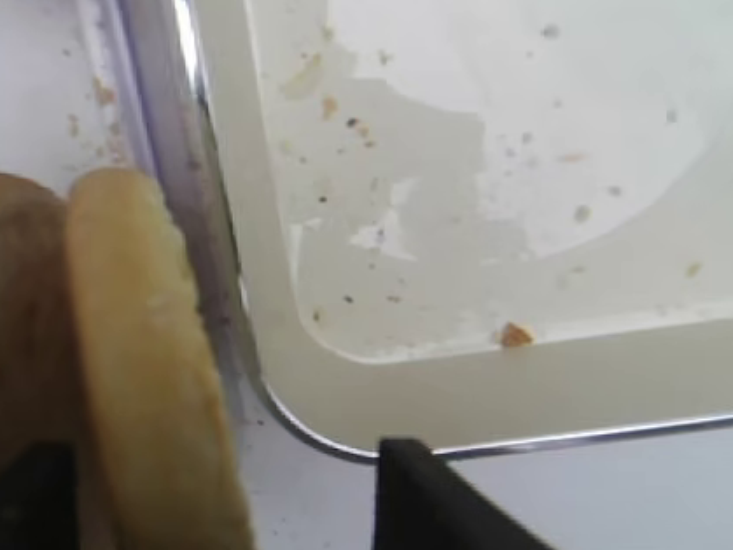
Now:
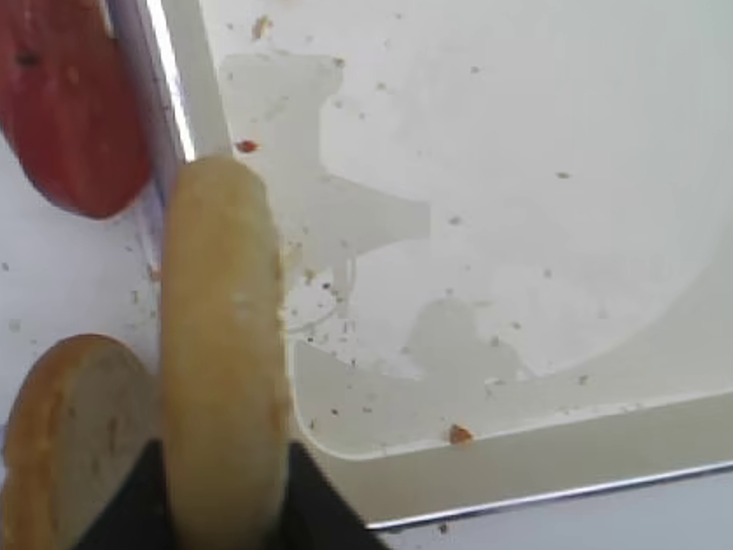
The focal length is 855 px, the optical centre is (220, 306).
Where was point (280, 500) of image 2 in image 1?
on the gripper
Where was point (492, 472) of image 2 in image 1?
[558, 390]
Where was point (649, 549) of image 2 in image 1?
out of view
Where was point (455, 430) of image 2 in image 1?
[510, 330]
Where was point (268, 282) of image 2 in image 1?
moved
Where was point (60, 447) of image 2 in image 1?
out of view
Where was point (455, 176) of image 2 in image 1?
out of view
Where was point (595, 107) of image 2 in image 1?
out of view
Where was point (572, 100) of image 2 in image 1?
out of view
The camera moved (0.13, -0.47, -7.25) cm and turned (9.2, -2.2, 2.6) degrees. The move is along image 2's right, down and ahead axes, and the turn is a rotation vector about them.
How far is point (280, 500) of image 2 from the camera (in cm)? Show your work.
In image 1: it moves with the camera, so can't triangulate
Depth ~ 9.7 cm
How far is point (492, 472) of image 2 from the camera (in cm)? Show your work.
In image 1: (558, 390)
Lens distortion: small
With the camera's turn undone = (558, 390) rotated by (-9.2, 2.2, -2.6) degrees = (614, 518)
Parallax in x = 614 - 492 = 122 px
Pixels from centre = 614 - 220 = 394 px
Depth = (focal length * move right - pixels from centre * move ahead) / parallax = (855 * 0.13 - 394 * (-7.25)) / 122 = (111.15 - (-2856.5)) / 122 = 2967.65 / 122 = 24.3 cm
